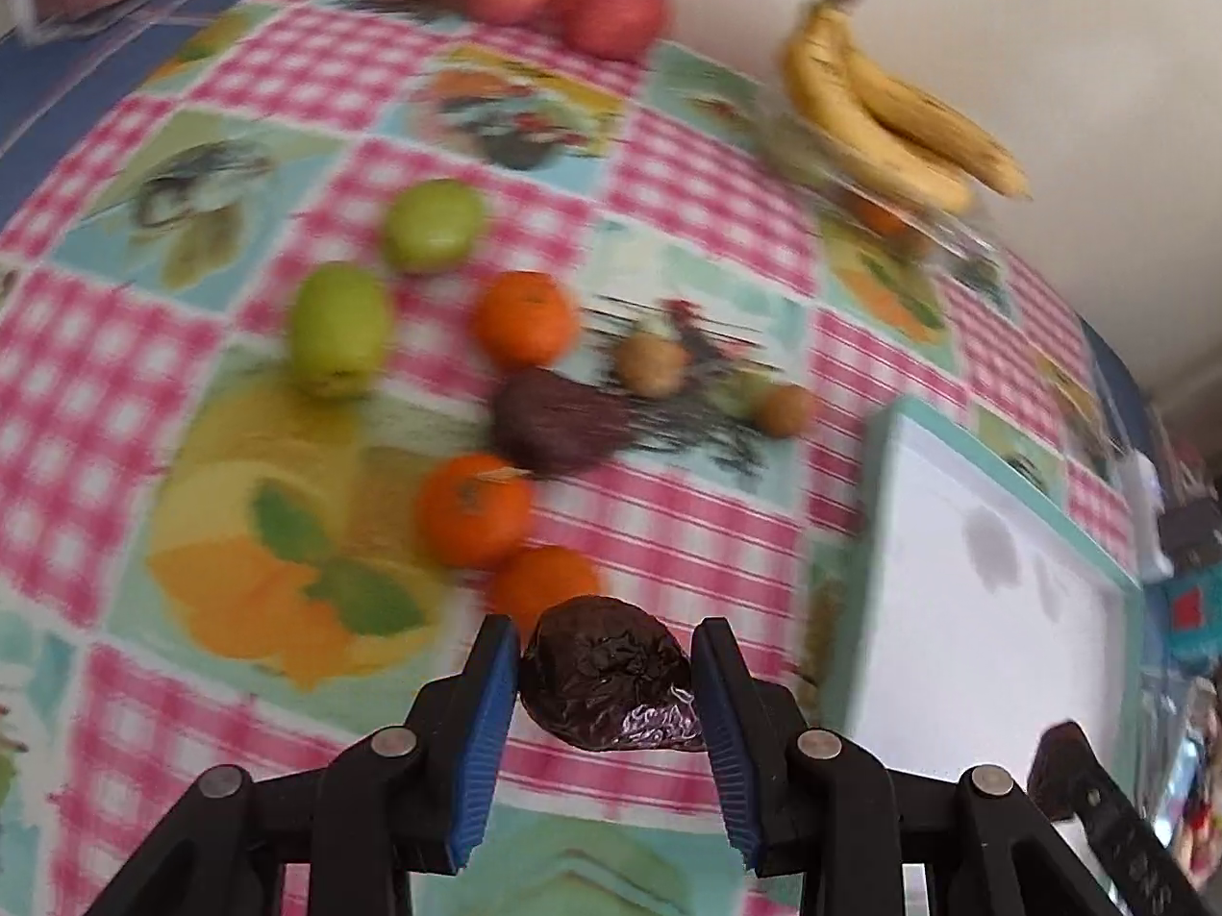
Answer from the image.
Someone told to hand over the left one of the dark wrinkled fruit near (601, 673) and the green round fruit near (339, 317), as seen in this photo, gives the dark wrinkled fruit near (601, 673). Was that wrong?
yes

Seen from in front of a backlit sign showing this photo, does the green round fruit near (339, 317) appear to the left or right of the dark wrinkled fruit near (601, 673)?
left

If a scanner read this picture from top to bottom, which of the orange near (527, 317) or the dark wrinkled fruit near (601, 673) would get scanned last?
the dark wrinkled fruit

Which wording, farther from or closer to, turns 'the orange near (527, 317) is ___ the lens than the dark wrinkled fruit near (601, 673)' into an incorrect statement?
closer to

